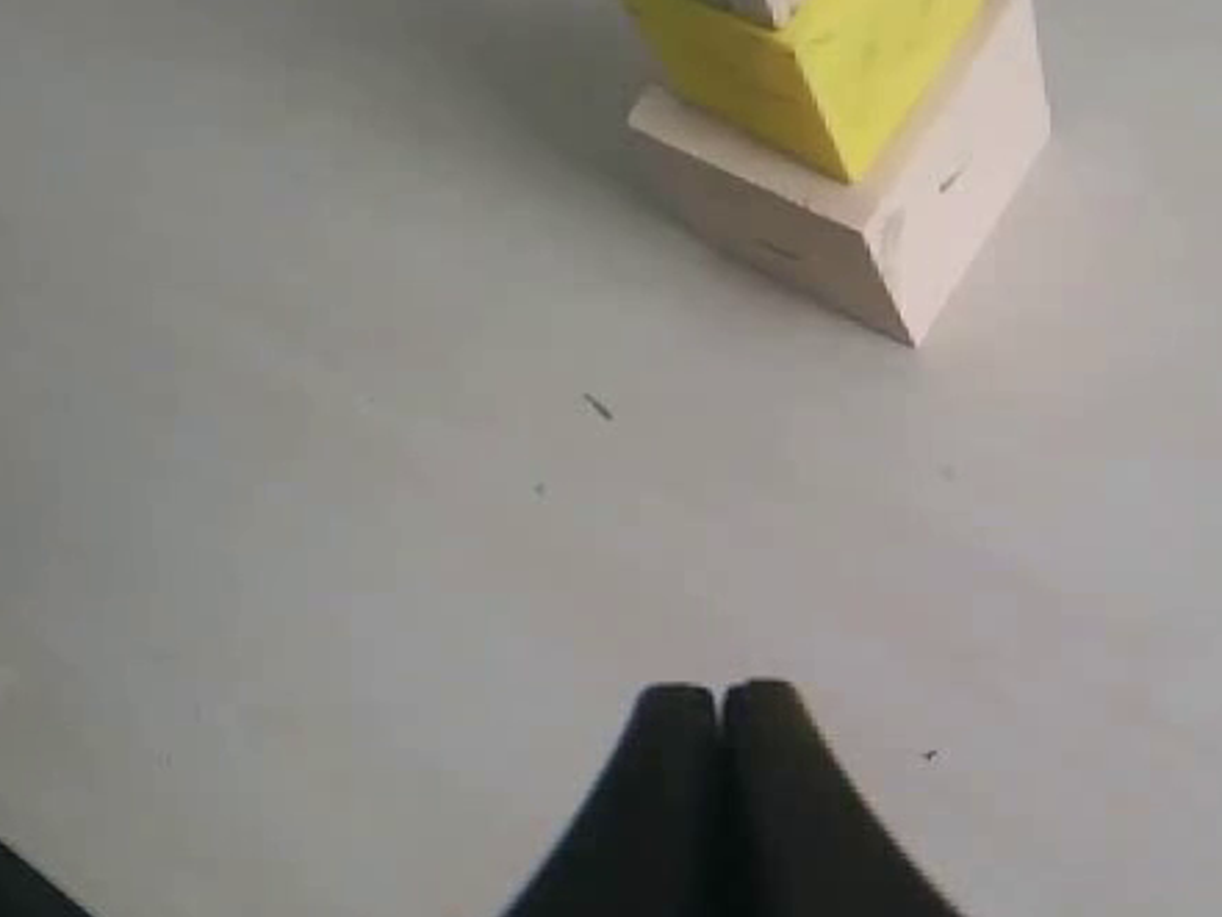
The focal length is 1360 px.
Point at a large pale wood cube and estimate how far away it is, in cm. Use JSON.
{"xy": [882, 250], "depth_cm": 36.0}
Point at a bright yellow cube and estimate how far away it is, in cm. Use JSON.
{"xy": [821, 87], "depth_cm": 31.2}
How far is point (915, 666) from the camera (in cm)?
38.8
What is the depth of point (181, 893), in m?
0.441
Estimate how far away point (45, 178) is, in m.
0.566
